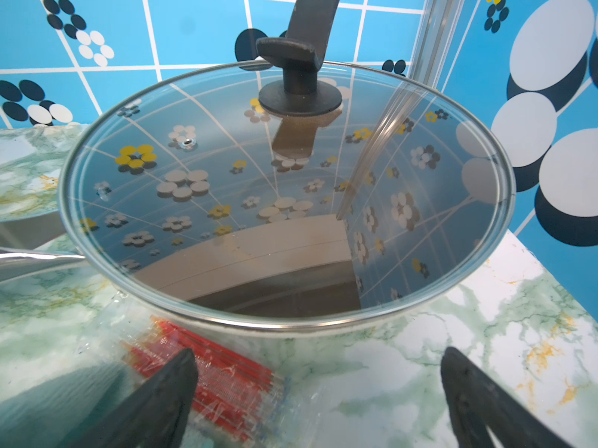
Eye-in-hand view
Quick one: is the pale mint cloth at (36, 407) leftward of the tool tip? Answer yes or no.
Yes.
How far must you still advance to be level with the pale mint cloth at (36, 407)?
About 2.1 centimeters.
Seen from my wrist camera, is the pale mint cloth at (36, 407) above or below my line, and how far?
6.8 centimeters down.
